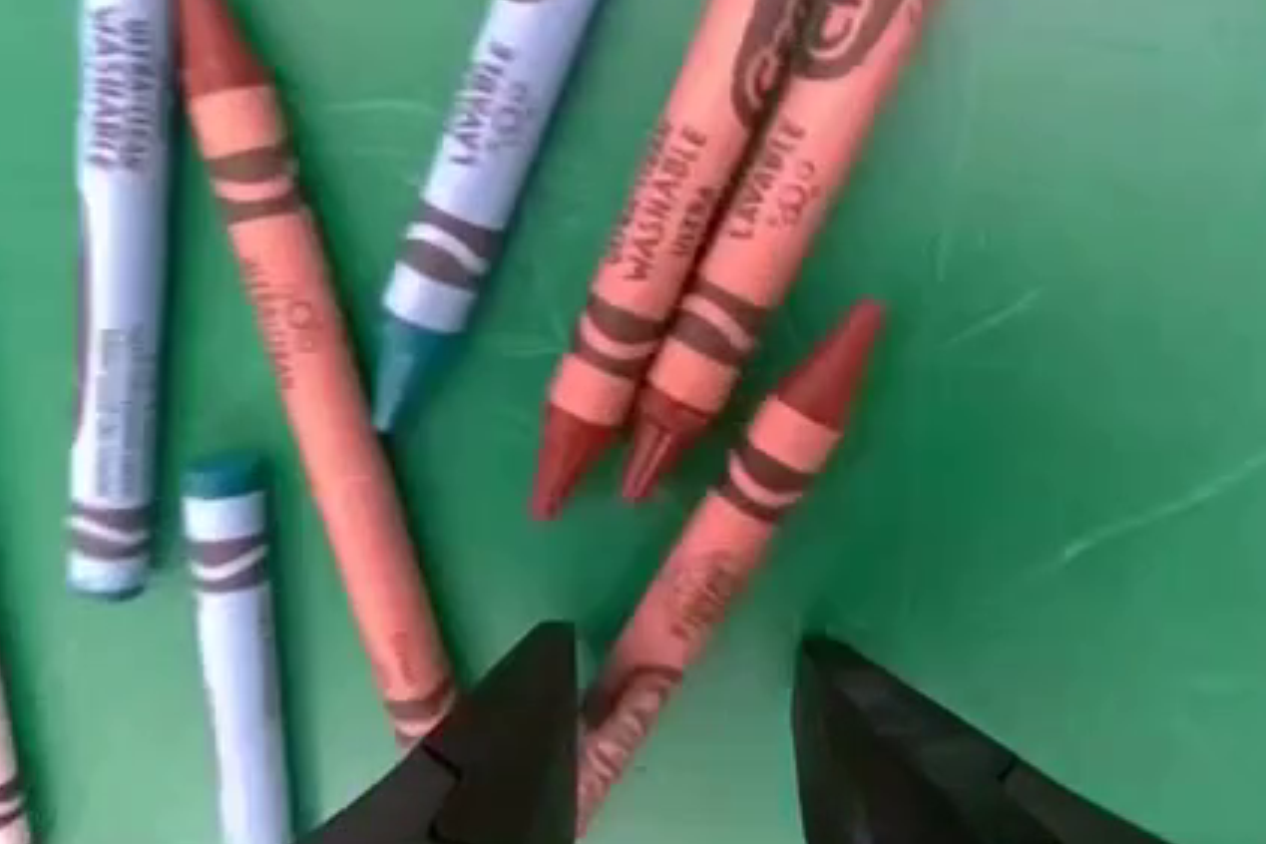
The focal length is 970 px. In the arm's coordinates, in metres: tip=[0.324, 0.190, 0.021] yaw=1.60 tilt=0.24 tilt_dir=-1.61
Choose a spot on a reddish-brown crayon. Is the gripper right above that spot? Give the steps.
Reddish-brown crayon: pixel (734, 540)
Where the gripper would land: (691, 678)
Gap right in the picture ≈ 0.005 m
Gap up in the picture ≈ 0.019 m
Picture right, in the arm's axes = (cos(yaw), sin(yaw)) = (cos(1.60), sin(1.60)) = (-0.029, 1.000)
Picture up, in the arm's axes = (-sin(yaw), cos(yaw)) = (-1.000, -0.029)
Move = gap right * picture right + gap up * picture up = 0.005 * (-0.029, 1.000) + 0.019 * (-1.000, -0.029) = (-0.019, 0.004) m
Goal = tip + move = (0.324, 0.190) + (-0.019, 0.004) = (0.305, 0.194) m
Length of the move = sqrt((-0.019)^2 + 0.004^2) = 0.019 m
Lined up (within 0.02 m)? 0.019 < 0.02, so yes
